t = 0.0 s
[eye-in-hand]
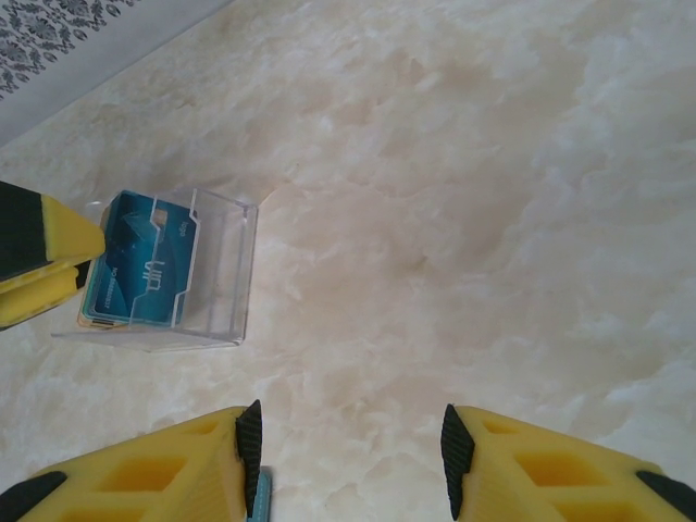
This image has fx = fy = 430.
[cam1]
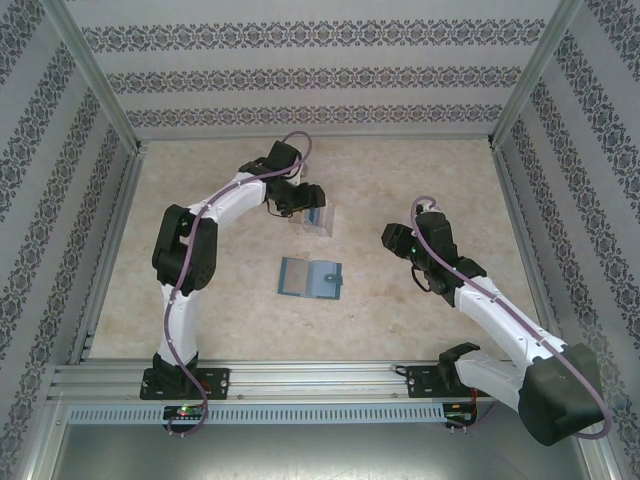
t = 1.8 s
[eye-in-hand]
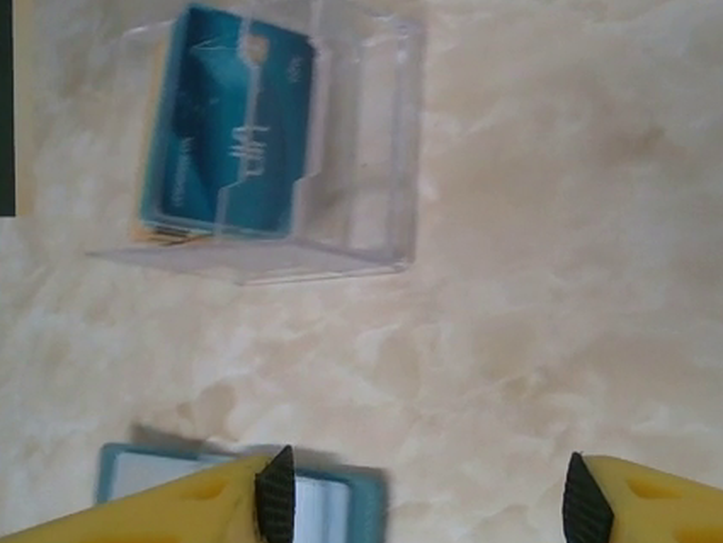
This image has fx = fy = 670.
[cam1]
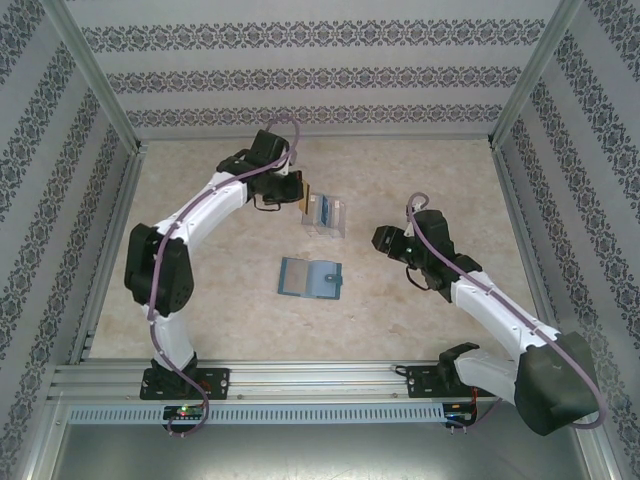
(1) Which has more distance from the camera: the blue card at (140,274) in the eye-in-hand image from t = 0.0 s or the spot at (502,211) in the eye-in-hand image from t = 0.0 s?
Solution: The blue card at (140,274) in the eye-in-hand image from t = 0.0 s
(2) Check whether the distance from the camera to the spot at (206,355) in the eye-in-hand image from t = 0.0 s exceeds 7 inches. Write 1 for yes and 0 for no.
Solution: 1
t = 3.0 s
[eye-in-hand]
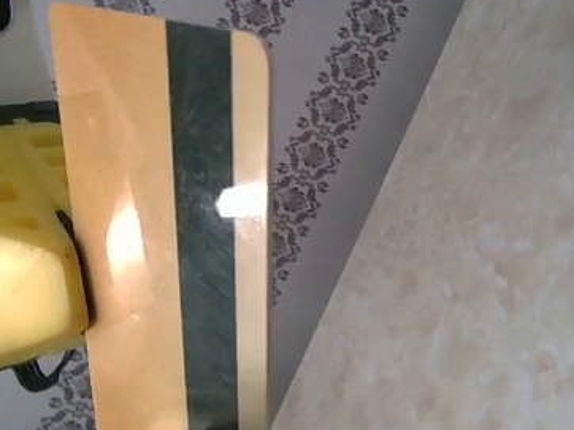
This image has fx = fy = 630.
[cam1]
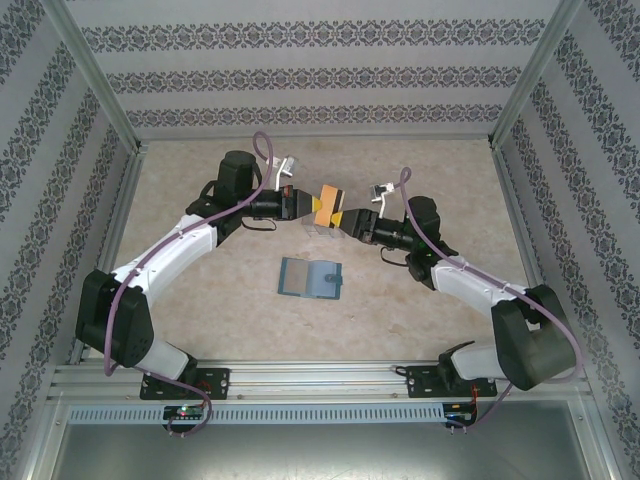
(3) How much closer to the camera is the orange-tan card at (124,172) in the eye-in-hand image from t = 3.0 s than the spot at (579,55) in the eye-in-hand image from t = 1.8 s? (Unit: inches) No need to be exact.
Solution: 5 inches
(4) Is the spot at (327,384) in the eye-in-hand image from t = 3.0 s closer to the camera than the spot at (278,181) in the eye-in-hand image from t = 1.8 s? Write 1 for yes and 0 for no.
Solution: 0
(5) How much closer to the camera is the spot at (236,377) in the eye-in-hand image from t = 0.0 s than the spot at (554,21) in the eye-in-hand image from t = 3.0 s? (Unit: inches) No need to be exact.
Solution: 9 inches
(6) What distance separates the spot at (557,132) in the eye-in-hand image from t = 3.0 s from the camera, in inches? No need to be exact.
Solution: 17 inches
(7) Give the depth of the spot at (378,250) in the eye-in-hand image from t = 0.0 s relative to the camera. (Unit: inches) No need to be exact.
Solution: 10 inches
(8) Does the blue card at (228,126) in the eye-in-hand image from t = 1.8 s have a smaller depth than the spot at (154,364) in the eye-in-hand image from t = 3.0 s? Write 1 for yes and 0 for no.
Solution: 0
